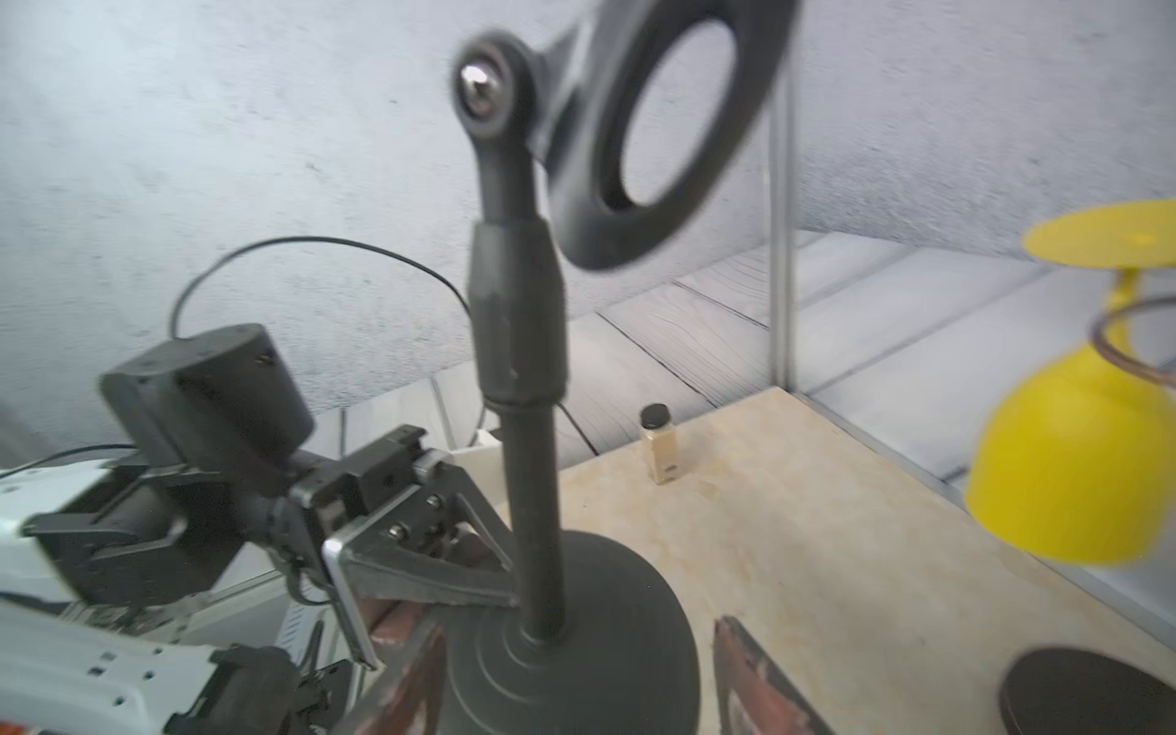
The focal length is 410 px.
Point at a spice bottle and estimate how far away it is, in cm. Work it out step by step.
Pixel: (659, 435)
Endpoints: (654, 403), (664, 482)
Size in the image = sqrt((664 - 654)^2 + (482 - 403)^2) = 80 px
Real size ≈ 11.3 cm
Distance = focal length * real size / size in the image = 410 * 11.3 / 80 = 57.9 cm
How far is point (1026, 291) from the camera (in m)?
0.386
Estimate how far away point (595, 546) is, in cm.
18.4
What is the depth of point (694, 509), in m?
0.555
